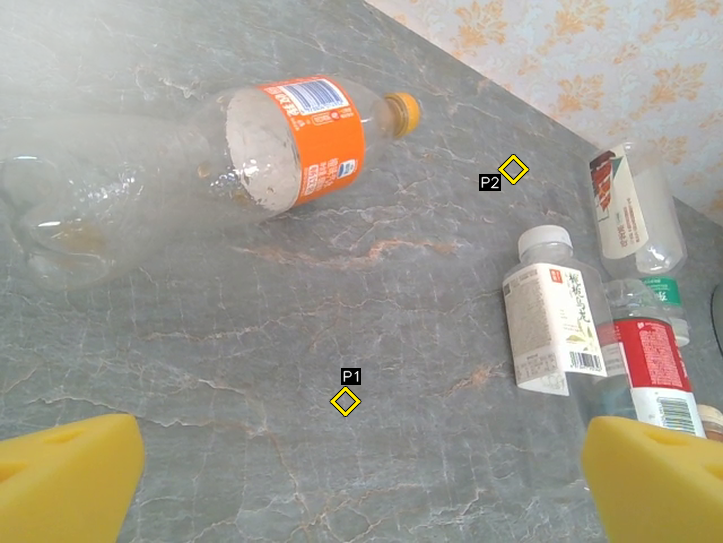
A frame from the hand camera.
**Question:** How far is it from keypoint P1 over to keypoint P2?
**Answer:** 298 millimetres

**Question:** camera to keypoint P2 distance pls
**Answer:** 434 millimetres

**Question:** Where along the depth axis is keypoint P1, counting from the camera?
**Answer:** 254 millimetres

